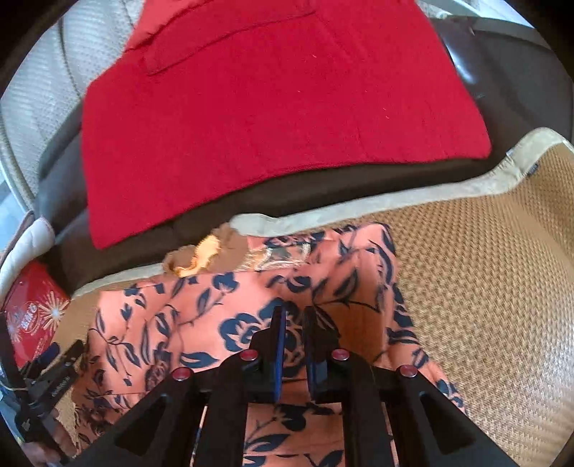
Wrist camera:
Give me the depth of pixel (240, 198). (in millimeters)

340 millimeters

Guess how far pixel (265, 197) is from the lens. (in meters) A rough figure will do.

0.34 meters

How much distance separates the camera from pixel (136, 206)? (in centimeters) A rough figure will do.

34 centimeters

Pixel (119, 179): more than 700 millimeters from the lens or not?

No

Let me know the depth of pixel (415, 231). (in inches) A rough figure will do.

10 inches

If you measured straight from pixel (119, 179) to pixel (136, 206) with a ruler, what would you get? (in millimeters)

79 millimeters

